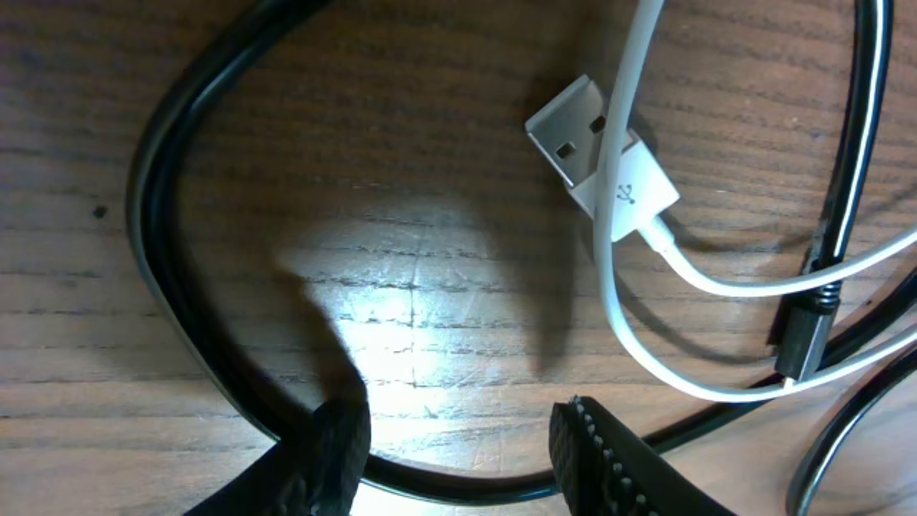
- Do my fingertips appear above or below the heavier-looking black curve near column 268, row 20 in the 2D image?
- In the 2D image, the fingertips are below the heavier-looking black curve near column 268, row 20.
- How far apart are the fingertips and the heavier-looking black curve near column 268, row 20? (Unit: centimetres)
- The straight-line distance between the gripper tips and the heavier-looking black curve near column 268, row 20 is 7.7 cm.
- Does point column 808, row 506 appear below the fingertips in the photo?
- Yes.
